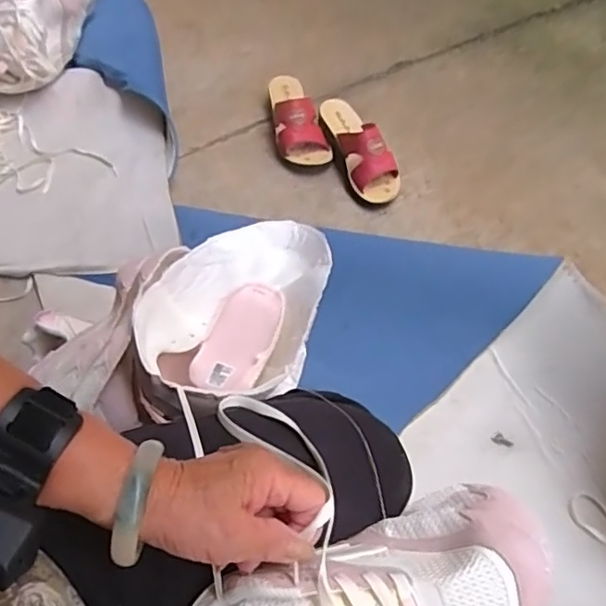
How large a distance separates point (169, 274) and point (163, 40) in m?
0.87

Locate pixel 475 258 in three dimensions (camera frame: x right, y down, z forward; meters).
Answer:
(0.243, -0.059, 0.870)

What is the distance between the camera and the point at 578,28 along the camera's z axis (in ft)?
4.21

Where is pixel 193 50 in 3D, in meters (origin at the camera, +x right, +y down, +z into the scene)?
(-0.228, -0.505, 1.211)

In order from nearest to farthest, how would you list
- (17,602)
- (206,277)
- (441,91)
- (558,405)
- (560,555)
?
1. (17,602)
2. (206,277)
3. (560,555)
4. (558,405)
5. (441,91)

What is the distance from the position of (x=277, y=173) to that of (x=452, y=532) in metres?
0.79

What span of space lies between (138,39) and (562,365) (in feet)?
3.00

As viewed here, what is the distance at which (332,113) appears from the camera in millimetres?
1054

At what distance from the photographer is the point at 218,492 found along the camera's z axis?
288 millimetres

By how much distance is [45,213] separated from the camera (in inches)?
37.96

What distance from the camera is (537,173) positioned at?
3.515 ft

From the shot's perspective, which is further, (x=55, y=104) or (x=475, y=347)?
(x=55, y=104)

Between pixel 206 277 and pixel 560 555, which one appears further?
pixel 560 555

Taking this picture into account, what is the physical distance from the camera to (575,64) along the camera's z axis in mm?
1225

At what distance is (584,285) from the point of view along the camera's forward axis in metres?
0.86

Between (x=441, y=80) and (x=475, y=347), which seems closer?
(x=475, y=347)

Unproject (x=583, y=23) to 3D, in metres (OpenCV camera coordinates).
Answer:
(0.557, -0.555, 1.287)

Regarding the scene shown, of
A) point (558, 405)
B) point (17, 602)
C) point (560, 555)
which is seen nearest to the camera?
point (17, 602)

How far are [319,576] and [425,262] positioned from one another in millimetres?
625

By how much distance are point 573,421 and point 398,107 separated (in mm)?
660

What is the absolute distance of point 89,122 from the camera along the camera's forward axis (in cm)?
104.2

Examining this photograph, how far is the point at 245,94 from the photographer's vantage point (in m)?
1.16

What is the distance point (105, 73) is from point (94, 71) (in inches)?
1.24
